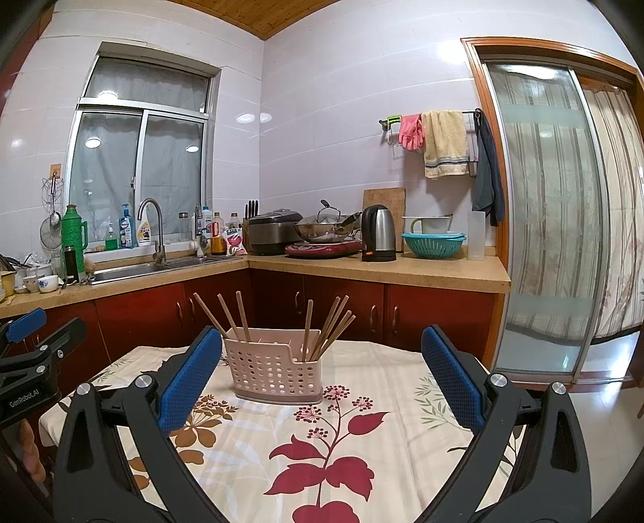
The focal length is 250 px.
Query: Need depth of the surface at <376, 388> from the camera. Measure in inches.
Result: roughly 18.8 in
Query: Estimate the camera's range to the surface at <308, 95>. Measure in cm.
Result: roughly 154.8 cm
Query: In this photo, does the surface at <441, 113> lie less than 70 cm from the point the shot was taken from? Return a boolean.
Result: false
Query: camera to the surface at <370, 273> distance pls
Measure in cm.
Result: roughly 82.7 cm
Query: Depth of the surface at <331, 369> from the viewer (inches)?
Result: roughly 22.4 in
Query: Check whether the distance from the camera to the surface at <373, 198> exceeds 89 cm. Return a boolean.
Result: true
